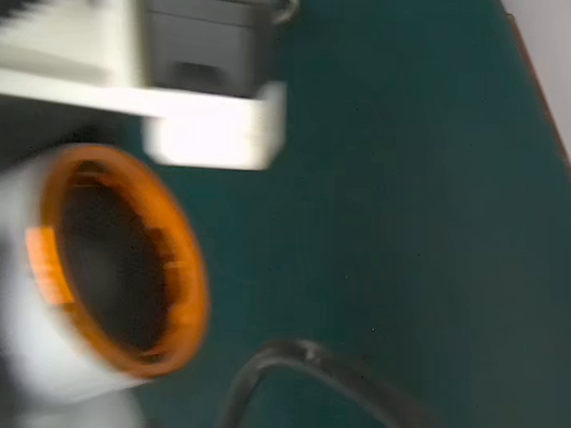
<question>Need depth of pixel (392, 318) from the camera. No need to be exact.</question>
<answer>The camera is 20 inches from pixel (392, 318).</answer>
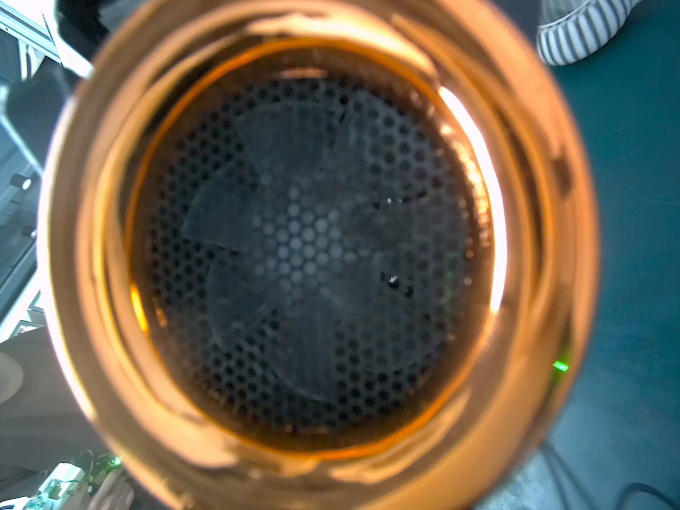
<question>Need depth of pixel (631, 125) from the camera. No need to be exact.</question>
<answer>The camera is 13 inches from pixel (631, 125).</answer>
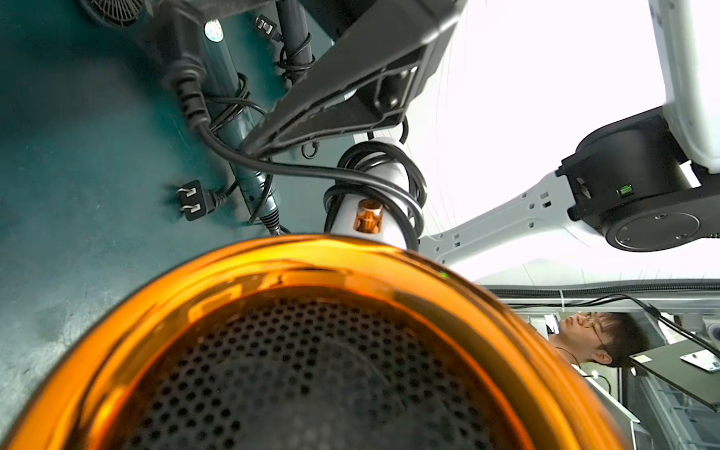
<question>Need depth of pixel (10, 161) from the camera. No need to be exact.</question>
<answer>The camera is 6 inches from pixel (10, 161).</answer>
